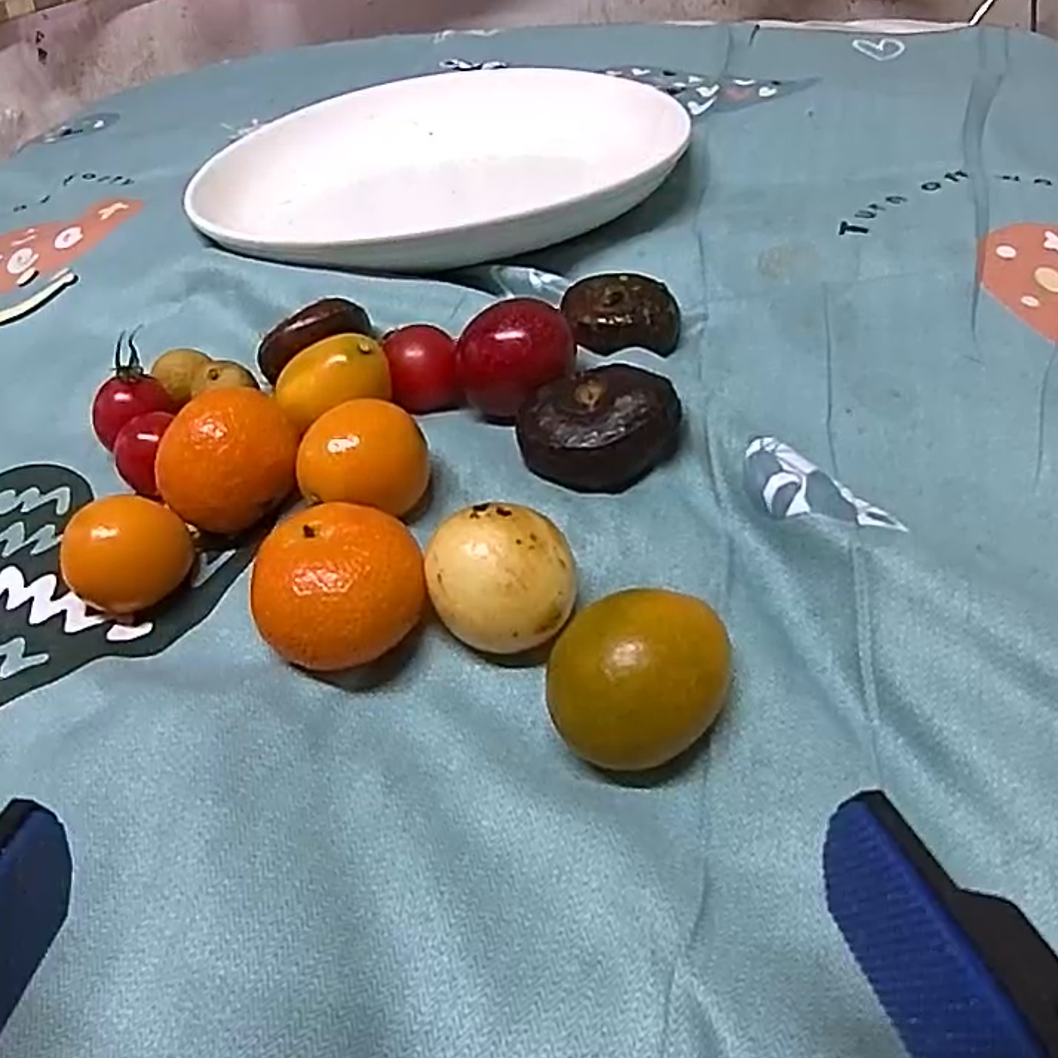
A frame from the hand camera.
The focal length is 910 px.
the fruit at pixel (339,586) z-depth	21.1 cm
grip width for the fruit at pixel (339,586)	4.3 cm
